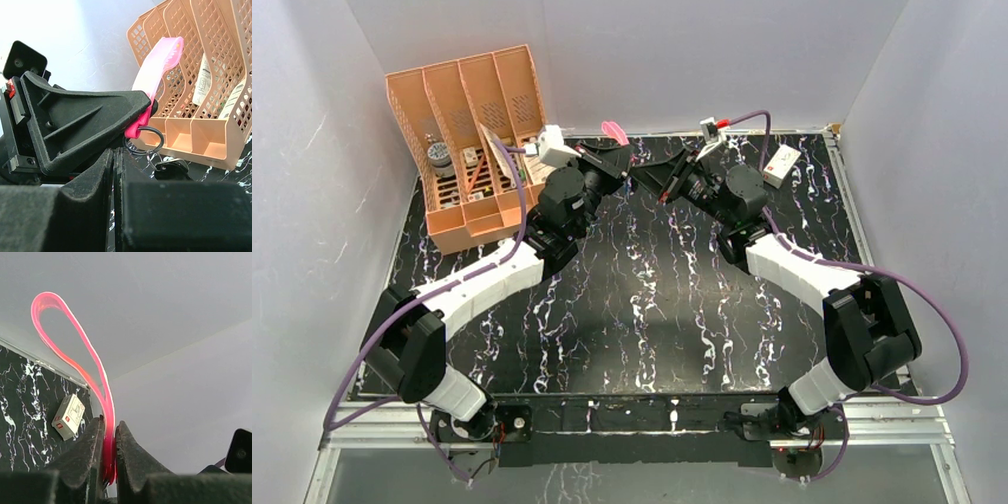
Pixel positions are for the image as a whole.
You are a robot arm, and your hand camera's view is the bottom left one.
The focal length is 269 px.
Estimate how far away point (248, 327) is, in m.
0.722
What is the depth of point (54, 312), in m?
0.585
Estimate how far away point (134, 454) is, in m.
0.096
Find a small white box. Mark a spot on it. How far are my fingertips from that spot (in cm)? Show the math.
Where the fingertips would meet: pixel (109, 427), depth: about 14.9 cm
Small white box: pixel (69, 418), depth: about 63.4 cm
Forward = object depth - fingertip depth = 63.4 - 14.9 = 48.5 cm
Right of the fingertips: about -10.3 cm
Down from the fingertips: about 4.0 cm
Straight-line distance = sqrt(forward^2 + right^2 + down^2) = sqrt(48.5^2 + (-10.3)^2 + 4.0^2) = 49.7 cm
